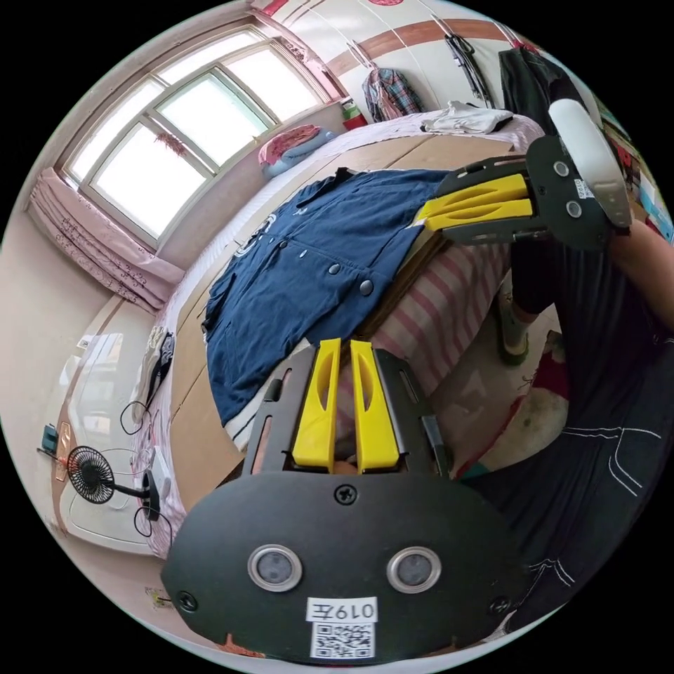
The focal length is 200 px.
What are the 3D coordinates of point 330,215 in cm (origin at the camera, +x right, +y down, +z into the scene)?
(-2.4, -28.1, 38.8)

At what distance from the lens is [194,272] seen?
1.34 meters

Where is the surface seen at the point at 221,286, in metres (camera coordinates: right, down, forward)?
(-0.399, -0.186, 0.576)

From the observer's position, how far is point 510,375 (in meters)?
0.59

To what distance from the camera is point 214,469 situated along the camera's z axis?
0.25 m

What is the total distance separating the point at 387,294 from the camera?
0.789 ft

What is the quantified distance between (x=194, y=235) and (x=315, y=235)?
2.13 metres

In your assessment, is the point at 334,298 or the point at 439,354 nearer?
the point at 334,298

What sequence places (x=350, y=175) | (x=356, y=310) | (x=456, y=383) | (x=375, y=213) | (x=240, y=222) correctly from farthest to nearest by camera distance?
(x=240, y=222) → (x=456, y=383) → (x=350, y=175) → (x=375, y=213) → (x=356, y=310)

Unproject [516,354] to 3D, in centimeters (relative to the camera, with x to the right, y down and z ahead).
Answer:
(64.8, 4.6, 55.9)

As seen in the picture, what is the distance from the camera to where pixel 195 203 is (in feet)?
4.64

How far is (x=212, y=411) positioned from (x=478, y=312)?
0.58 m

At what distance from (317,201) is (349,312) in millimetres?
443

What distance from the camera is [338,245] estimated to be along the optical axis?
311 millimetres

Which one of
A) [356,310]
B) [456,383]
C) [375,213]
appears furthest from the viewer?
[456,383]

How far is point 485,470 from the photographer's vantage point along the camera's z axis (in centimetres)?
25.3

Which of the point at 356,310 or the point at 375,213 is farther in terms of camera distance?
the point at 375,213

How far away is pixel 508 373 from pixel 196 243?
268.5 centimetres

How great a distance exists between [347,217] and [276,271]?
0.18 m

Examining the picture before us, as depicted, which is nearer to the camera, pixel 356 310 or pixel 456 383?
pixel 356 310

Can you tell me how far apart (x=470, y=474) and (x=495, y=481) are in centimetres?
9.9

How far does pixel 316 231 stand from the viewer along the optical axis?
377mm

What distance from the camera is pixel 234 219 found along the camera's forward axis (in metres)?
1.44
